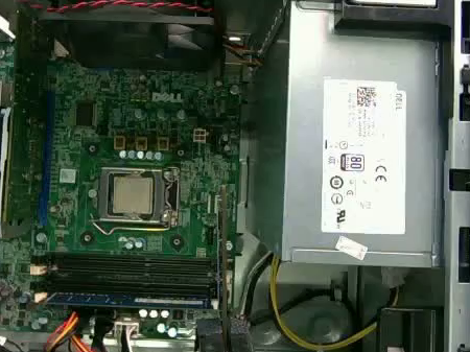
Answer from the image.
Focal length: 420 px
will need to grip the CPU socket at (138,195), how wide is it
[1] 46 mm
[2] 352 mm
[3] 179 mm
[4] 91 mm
1
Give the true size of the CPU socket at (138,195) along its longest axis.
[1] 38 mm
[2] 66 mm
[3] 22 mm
2
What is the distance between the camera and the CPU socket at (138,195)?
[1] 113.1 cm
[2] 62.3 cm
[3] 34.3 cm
3
